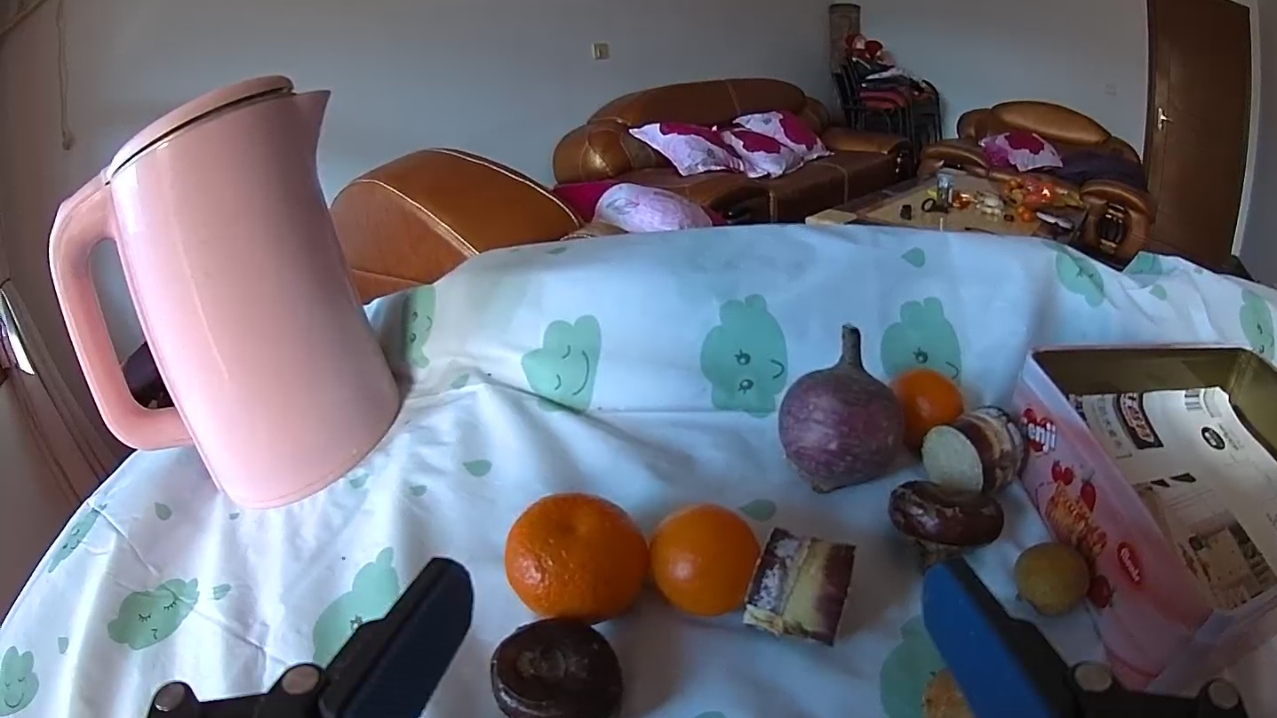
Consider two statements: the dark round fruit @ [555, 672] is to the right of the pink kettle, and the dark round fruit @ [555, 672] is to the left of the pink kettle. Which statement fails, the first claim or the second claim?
the second claim

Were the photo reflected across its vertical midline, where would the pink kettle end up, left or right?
right

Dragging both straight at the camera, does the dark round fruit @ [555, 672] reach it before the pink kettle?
yes

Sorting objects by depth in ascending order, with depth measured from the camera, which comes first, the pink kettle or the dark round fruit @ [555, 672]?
the dark round fruit

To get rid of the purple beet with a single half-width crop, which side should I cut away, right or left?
right

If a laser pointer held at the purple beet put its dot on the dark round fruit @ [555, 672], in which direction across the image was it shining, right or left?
left

